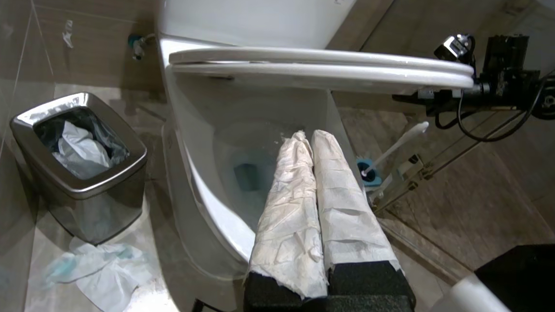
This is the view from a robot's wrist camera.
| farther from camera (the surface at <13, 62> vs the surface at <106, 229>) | the surface at <106, 229> |
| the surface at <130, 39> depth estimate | 91.4 cm |
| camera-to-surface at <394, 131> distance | 138.6 cm |
